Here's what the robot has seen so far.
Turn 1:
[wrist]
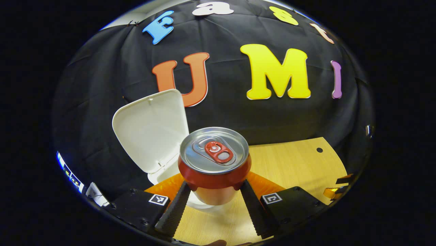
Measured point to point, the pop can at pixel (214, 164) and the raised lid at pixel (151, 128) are 7.5 inches apart.
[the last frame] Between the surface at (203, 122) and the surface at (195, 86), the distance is 7.8 inches.
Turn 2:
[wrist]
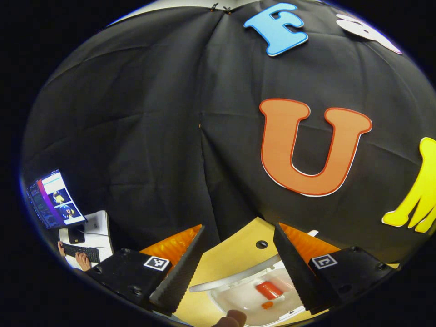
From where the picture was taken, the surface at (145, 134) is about 22.0 inches away.
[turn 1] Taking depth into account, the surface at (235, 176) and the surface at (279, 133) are 23.0 inches apart.
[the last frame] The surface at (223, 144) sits 20.7 inches from the camera.
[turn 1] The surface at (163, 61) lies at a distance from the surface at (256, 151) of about 29.9 inches.
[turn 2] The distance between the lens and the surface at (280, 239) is 4.4 inches.
